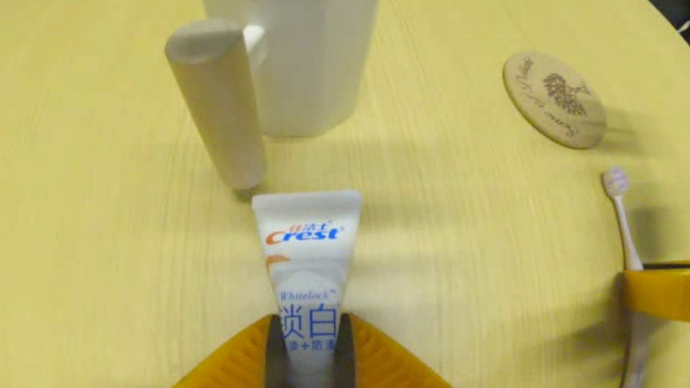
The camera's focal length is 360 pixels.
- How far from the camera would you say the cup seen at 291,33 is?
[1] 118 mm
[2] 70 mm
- [1]
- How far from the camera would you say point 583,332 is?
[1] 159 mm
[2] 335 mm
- [1]
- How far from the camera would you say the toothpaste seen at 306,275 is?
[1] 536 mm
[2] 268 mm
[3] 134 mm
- [3]
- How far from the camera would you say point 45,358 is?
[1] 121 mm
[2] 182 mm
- [1]
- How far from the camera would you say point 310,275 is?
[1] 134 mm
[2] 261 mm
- [1]
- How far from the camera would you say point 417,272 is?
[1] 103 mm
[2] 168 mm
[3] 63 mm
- [2]
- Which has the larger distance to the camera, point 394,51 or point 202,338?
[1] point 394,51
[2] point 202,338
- [1]
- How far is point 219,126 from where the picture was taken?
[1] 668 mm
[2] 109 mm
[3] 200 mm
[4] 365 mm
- [2]
